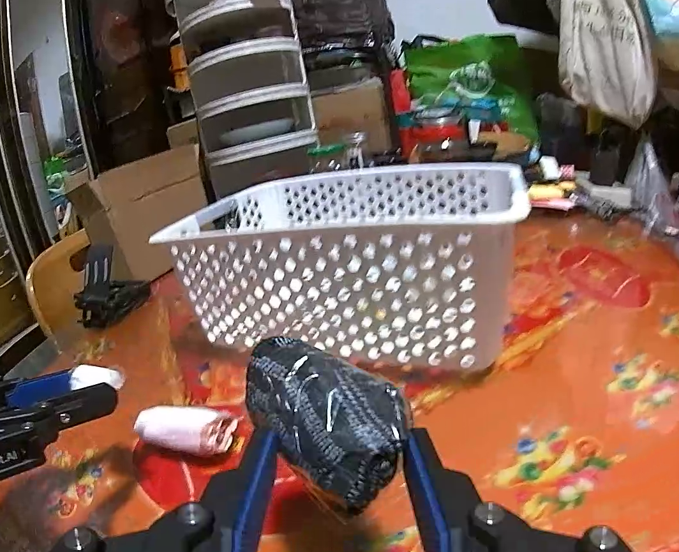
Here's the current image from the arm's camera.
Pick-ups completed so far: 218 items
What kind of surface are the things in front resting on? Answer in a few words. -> A table with an orange floral covering
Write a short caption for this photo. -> Gripper holding a dark patterned bundle
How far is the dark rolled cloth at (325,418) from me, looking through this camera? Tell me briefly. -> About 4.4 in from the camera.
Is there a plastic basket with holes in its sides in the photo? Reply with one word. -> Yes
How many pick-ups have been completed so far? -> So far, 218 items have been picked up.
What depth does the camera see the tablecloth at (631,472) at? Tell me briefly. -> Around 6.4 in.
